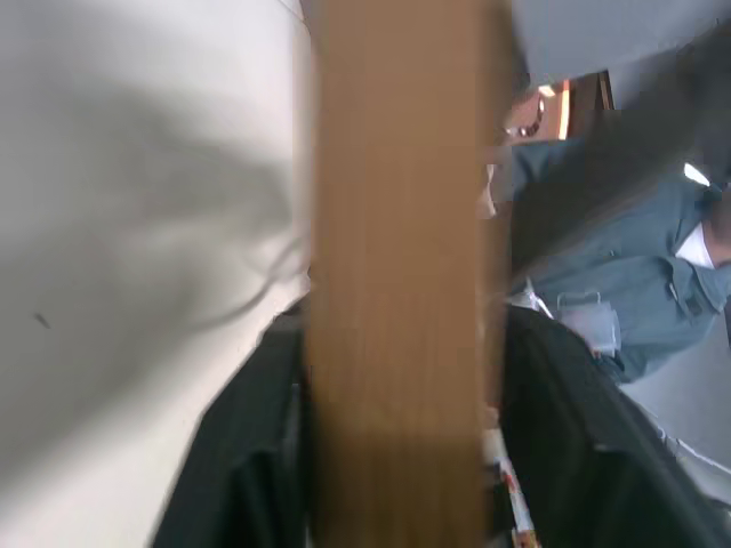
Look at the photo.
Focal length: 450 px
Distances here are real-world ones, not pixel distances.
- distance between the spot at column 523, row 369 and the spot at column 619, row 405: 1.5 cm
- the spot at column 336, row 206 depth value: 6.9 cm
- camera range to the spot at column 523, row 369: 7.4 cm
